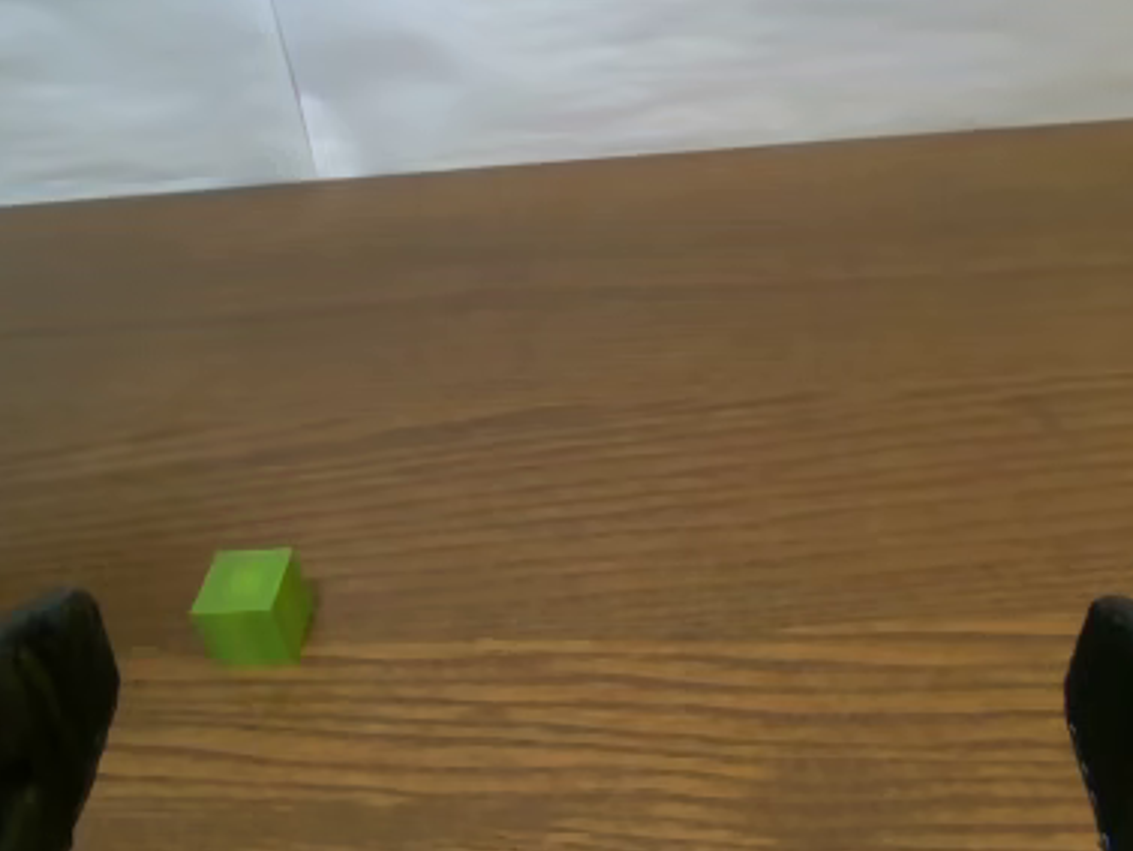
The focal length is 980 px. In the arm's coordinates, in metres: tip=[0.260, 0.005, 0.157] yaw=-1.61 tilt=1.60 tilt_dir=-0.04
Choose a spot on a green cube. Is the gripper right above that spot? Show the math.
Green cube: at (253, 605)
Where the gripper would land: below the picture
Offset right in the picture: about -0.131 m
Offset up in the picture: about 0.138 m
Picture right, in the arm's axes = (cos(yaw), sin(yaw)) = (cos(-1.61), sin(-1.61)) = (-0.039, -0.999)
Picture up, in the arm's axes = (-sin(yaw), cos(yaw)) = (0.999, -0.039)
Move = offset right * picture right + offset up * picture up = -0.131 * (-0.039, -0.999) + 0.138 * (0.999, -0.039) = (0.143, 0.125) m
Target = tip + move = (0.260, 0.005) + (0.143, 0.125) = (0.403, 0.130) m
Distance to move = sqrt(0.143^2 + 0.125^2) = 0.190 m
Lined up (within 0.02 m)? 0.190 >= 0.02, so no
